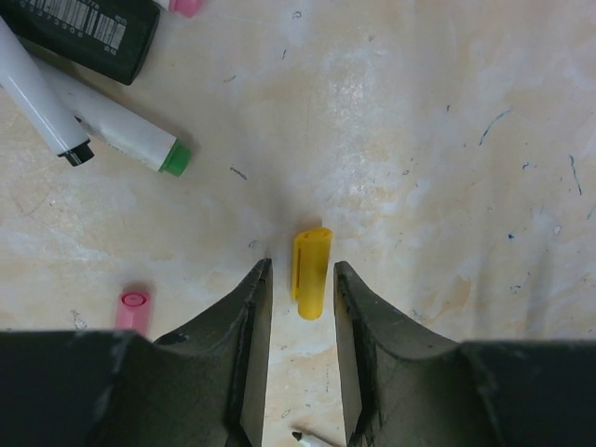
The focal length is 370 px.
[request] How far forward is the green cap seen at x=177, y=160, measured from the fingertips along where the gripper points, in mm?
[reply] ~12 millimetres
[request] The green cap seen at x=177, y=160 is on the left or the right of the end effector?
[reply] left
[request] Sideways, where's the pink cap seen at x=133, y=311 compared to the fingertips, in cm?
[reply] left: 6.7 centimetres
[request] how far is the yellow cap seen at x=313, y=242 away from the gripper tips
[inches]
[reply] ~0.5 inches
